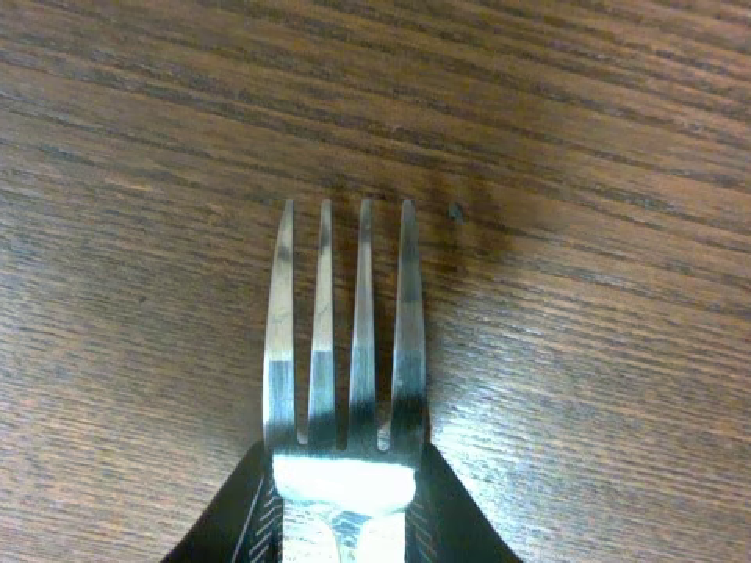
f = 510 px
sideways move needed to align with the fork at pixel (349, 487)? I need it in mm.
2 millimeters to the right
